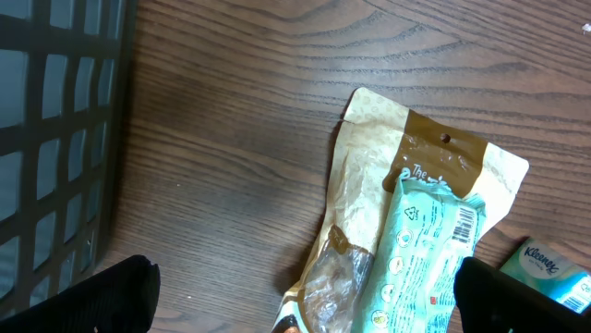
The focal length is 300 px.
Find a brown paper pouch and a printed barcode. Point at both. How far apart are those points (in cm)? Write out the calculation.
Brown paper pouch: at (392, 142), depth ≈ 21.4 cm
Printed barcode: at (466, 215), depth ≈ 21.5 cm
Difference in the image plane ≈ 7.5 cm
Depth difference = 21.5 - 21.4 = 0.1 cm
Straight-line distance = sqrt(difference in the image plane^2 + depth difference^2) = sqrt(7.5^2 + 0.1^2) = 7.5 cm
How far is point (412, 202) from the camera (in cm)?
20.2
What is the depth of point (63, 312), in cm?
6.1
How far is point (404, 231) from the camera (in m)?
0.201
